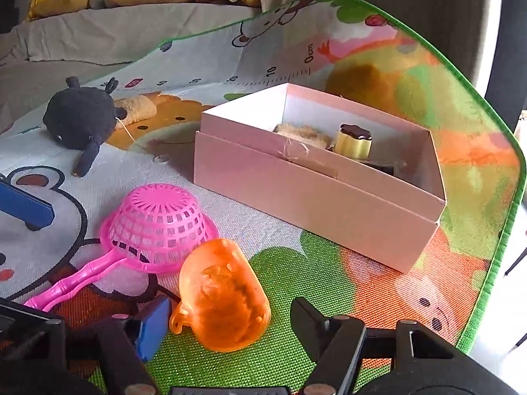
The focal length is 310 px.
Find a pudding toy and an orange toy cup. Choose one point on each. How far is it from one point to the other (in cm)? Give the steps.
Pudding toy: pixel (352, 142), depth ≈ 30.7 cm
Orange toy cup: pixel (225, 301), depth ≈ 14.1 cm
Offset across the image ≈ 18.9 cm
Depth offset = 30.7 − 14.1 = 16.6 cm
Total distance = √(offset across the image² + depth offset²) = √(18.9² + 16.6²) = 25.2 cm
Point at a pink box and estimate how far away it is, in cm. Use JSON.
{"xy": [320, 187], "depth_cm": 20.8}
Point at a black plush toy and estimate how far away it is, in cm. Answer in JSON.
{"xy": [82, 121], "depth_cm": 27.9}
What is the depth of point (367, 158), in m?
0.35
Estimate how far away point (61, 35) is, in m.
1.24
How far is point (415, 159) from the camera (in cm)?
31.7
